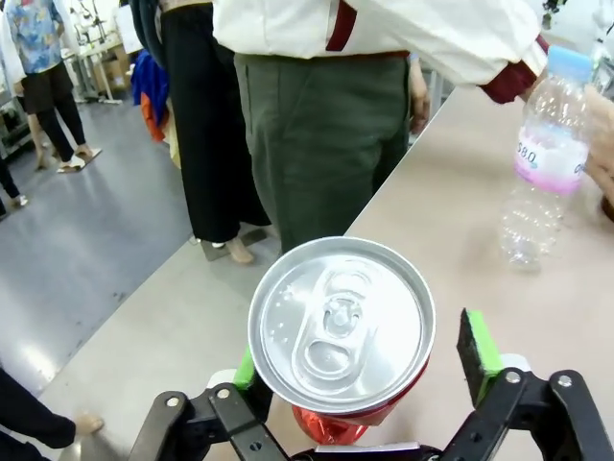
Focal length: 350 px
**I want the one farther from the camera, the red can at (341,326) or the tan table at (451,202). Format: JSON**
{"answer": "tan table"}

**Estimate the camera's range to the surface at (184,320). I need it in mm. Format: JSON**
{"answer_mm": 1146}

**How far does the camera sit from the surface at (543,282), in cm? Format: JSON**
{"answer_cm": 23.2}

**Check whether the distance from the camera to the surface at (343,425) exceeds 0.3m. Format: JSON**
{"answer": false}

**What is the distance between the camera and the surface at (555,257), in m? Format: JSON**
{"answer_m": 0.249}

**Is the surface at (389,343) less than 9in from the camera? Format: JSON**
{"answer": true}

